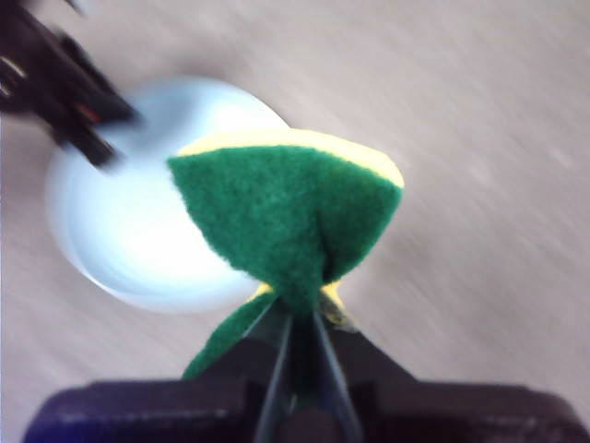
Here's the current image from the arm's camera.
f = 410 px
<question>If I'm looking through this camera, how far away is pixel (235, 89), in cm?</question>
<answer>41.0 centimetres</answer>
<question>Does pixel (458, 356) appear deeper in the image than pixel (339, 159)? True or false?</question>
<answer>true</answer>
<question>In three-dimensional space, how far apart are pixel (147, 277) and pixel (24, 225), in cm?</question>
<answer>11.5 centimetres</answer>
<question>What depth does the camera see pixel (24, 225) at, in cm?</question>
<answer>34.7 centimetres</answer>
<question>Give me the depth of pixel (147, 277). Use cm.</question>
<answer>33.3 centimetres</answer>
<question>Distance of pixel (229, 282) from the lens, in cm?</question>
<answer>33.4 centimetres</answer>
<question>Distance, pixel (339, 159) to pixel (80, 325), in cm?</question>
<answer>28.9 centimetres</answer>
<question>Give me the depth of pixel (80, 325). Use cm.</question>
<answer>32.3 centimetres</answer>
